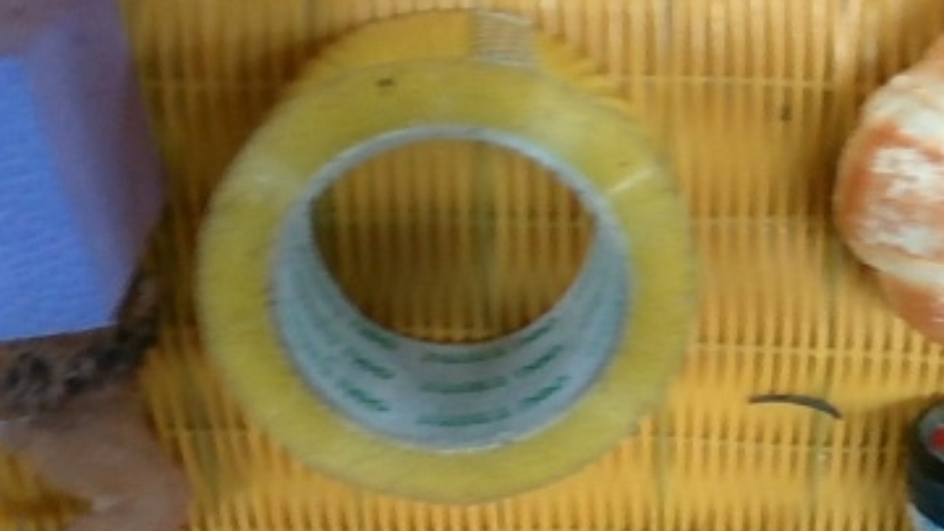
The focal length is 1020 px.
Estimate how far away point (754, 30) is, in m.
0.26
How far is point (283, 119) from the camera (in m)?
0.21
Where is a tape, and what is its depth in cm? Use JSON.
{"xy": [453, 422], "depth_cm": 25.1}
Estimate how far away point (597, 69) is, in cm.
24.7
